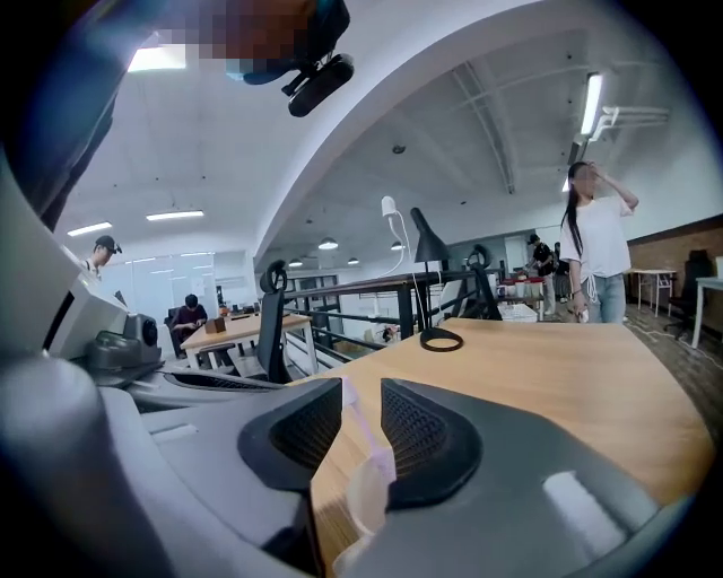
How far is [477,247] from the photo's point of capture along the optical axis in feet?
3.349

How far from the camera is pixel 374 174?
3.283 meters

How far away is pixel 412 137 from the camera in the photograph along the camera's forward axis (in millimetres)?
2260

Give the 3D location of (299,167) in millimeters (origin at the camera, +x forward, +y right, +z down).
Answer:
(1439, -622, -1236)

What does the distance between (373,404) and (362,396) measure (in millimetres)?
37

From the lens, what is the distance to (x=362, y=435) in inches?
9.05

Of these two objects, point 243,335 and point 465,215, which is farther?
point 465,215

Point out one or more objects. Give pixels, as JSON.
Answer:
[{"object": "toothbrush", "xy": [385, 464]}]

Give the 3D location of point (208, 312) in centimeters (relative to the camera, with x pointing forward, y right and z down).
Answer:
(320.0, -361.8, 51.4)

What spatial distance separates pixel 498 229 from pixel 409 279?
5.106 m

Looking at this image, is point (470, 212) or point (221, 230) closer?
point (221, 230)

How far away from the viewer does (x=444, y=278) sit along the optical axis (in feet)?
3.514

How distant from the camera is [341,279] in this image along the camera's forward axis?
545.2 centimetres

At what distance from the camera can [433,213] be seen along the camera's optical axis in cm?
504.1

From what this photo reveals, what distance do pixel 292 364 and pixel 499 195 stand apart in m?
6.513

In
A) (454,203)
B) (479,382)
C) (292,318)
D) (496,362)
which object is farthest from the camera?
(454,203)

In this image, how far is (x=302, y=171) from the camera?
4.550ft

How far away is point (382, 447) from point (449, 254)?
500 millimetres
